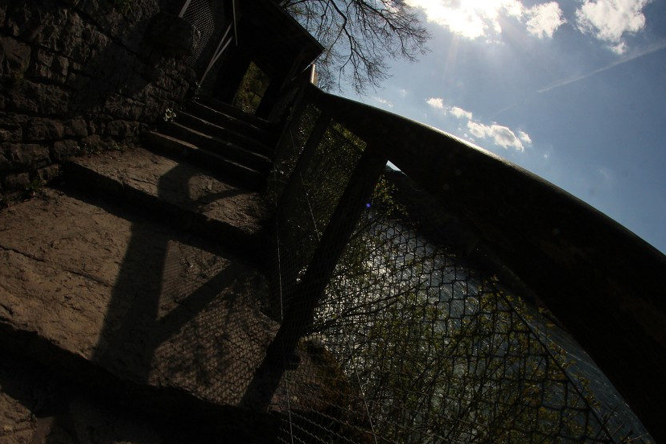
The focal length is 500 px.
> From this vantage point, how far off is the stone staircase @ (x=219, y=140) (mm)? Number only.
4265
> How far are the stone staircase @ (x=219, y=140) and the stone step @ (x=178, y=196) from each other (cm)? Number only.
147.7
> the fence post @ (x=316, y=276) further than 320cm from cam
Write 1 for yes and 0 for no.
0
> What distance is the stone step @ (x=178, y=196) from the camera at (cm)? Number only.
297.5
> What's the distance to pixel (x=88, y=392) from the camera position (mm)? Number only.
1723
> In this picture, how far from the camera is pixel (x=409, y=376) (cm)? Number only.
169.3
